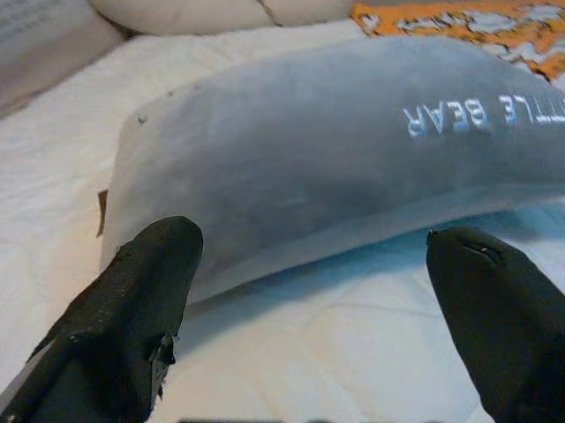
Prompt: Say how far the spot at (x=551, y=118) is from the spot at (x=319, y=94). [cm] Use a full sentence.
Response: The distance of the spot at (x=551, y=118) from the spot at (x=319, y=94) is about 18.1 centimeters.

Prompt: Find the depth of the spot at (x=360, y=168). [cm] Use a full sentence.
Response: Looking through the camera, the spot at (x=360, y=168) is about 24.4 centimeters away.

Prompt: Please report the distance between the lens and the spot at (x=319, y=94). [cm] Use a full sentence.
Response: The image puts the spot at (x=319, y=94) at a depth of 25.5 centimeters.

